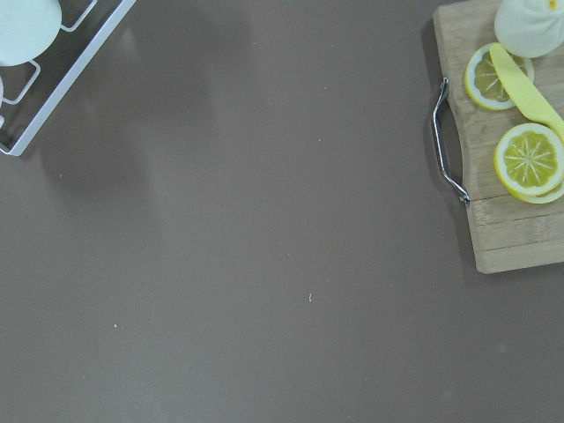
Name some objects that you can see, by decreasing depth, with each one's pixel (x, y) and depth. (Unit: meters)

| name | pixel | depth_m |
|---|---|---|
| white dish rack | [33, 89] | 0.394 |
| wooden cutting board | [508, 233] | 0.354 |
| lemon slice | [483, 85] | 0.353 |
| yellow knife | [531, 103] | 0.345 |
| lemon slice | [529, 159] | 0.338 |
| white plate | [27, 27] | 0.307 |

